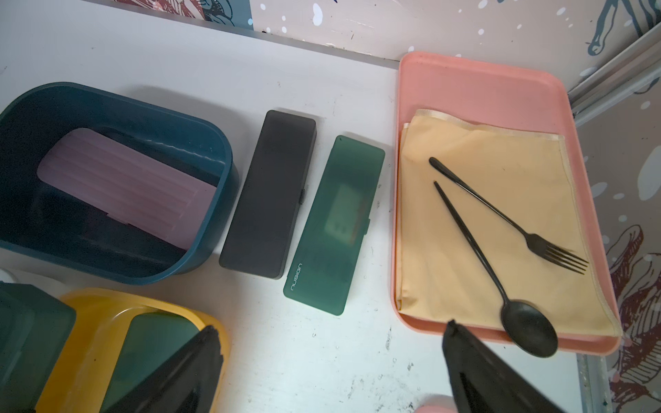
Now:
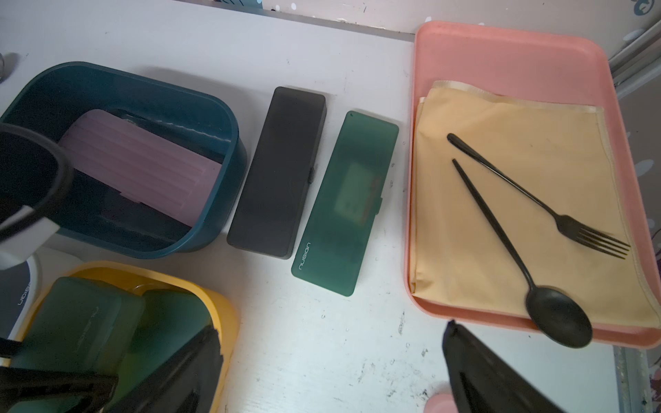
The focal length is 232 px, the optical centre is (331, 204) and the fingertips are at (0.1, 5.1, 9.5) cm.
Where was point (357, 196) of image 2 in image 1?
[346, 217]
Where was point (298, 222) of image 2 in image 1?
[289, 242]
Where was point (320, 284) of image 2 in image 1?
[311, 303]
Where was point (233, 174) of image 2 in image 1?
[226, 196]
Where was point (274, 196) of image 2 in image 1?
[266, 217]
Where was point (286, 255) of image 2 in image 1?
[278, 275]
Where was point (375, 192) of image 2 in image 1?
[363, 213]
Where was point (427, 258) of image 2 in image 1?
[412, 276]
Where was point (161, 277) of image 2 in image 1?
[149, 302]
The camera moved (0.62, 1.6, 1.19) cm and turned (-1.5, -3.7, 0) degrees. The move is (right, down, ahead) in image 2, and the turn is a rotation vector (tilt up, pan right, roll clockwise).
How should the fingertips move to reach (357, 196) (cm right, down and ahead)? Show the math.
In image 1: (346, 217)
Lens distortion: small, but non-square pixels can throw off triangulation
Depth by eye ≈ 26.5 cm
Right of the camera = (x - centre x) · depth / focal length = (357 - 331) · 26.5 / 232 = 3.0 cm
Down from the camera = (y - centre y) · depth / focal length = (196 - 204) · 26.5 / 232 = -0.9 cm
From the fingertips = (right, down, depth) - fingertips = (3.0, -0.9, 26.5) - (0.1, 5.1, 9.5) = (2.9, -6.0, 17.0) cm
If I closed now, would that point be between the fingertips? no
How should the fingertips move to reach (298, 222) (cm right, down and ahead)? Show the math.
In image 1: (289, 242)
Lens distortion: small
Without the rotation = (289, 242) rotated by (1.5, 3.7, 0) degrees = (304, 235)
Disparity in y = 235 - 222 = 13 px
Pixels from centre = 235 - 204 = 31 px
Depth = (focal length · move down - pixels from centre · move ahead) / disparity = (232 · 1.6 - 31 · 1.19) / 13 = (371.2 - 36.89) / 13 = 334.31 / 13 = 25.7 cm
Right of the camera = (x - centre x) · depth / focal length = (298 - 331) · 25.7 / 232 = -3.7 cm
Down from the camera = (y - centre y) · depth / focal length = (222 - 204) · 25.7 / 232 = 2.0 cm
From the fingertips = (right, down, depth) - fingertips = (-3.7, 2.0, 25.7) - (0.1, 5.1, 9.5) = (-3.8, -3.1, 16.2) cm
If I closed now, would that point be between the fingertips? no
